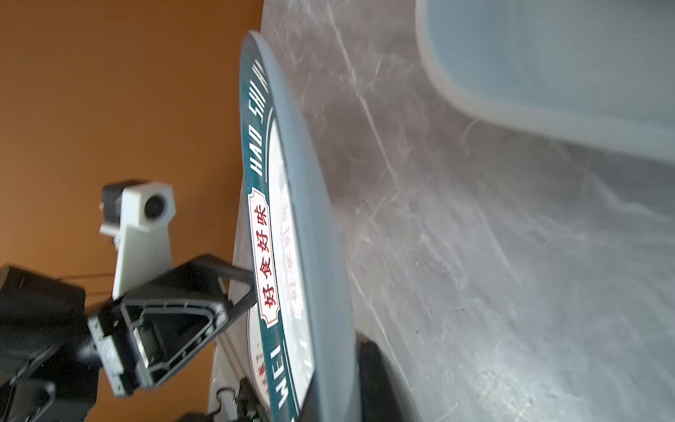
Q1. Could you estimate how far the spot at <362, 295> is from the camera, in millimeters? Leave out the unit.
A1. 379

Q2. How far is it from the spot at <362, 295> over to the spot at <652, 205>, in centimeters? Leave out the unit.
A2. 26.4

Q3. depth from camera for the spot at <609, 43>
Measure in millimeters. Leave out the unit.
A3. 174

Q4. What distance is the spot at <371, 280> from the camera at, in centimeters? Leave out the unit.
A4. 36.7

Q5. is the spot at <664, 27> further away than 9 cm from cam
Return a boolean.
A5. True

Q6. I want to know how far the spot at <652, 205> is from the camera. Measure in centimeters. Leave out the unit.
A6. 17.2

